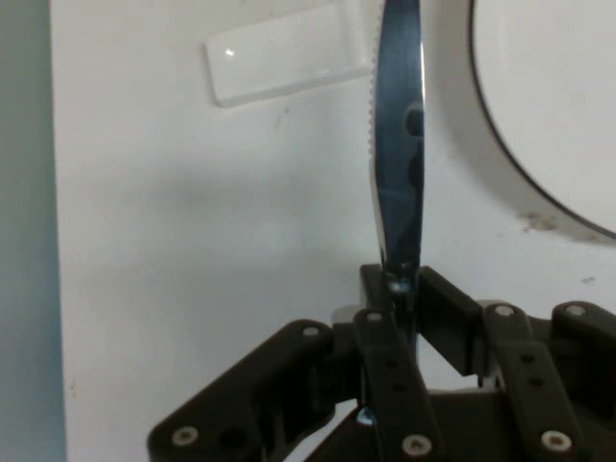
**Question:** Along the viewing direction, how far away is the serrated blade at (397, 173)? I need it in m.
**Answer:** About 0.172 m from the camera.

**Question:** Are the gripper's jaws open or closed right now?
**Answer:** The jaws are closed around the object between them.

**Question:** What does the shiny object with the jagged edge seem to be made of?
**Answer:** Shiny metal

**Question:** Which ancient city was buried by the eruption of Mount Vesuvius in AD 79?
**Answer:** Pompeii was buried by the eruption, along with nearby towns such as Herculaneum.

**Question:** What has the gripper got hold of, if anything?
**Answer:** A serrated knife

